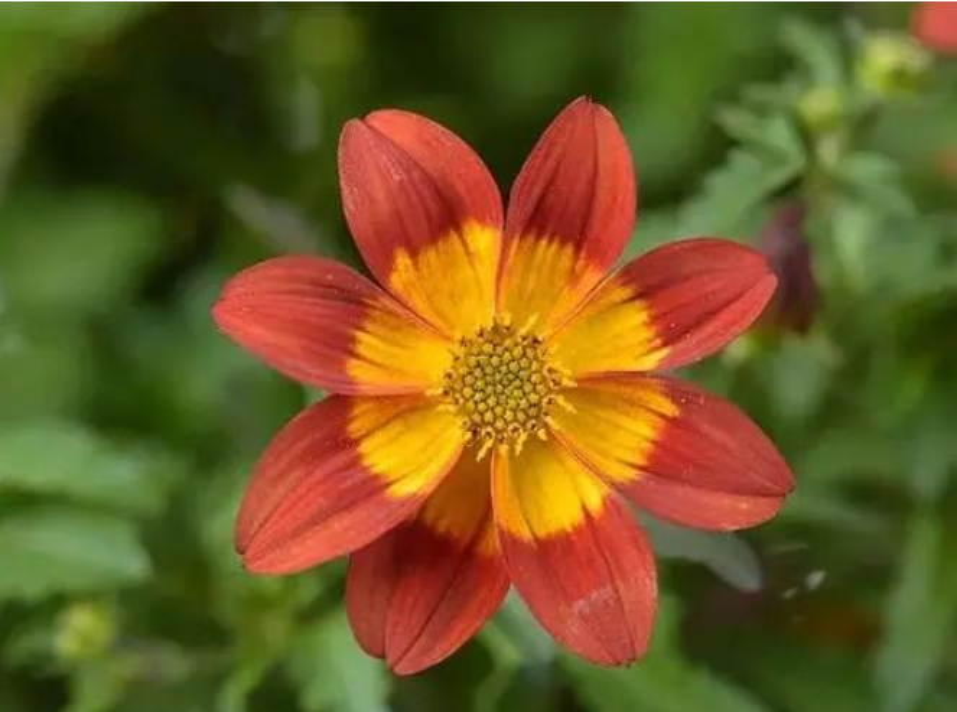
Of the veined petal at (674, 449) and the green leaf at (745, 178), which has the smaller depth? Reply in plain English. The veined petal is closer to the camera.
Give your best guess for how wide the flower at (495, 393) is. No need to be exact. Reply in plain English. Something like 0.03 m.
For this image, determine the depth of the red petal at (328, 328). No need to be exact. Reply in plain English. The camera is 0.17 m from the red petal at (328, 328).
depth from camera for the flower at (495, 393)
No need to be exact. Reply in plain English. About 0.18 m from the camera.
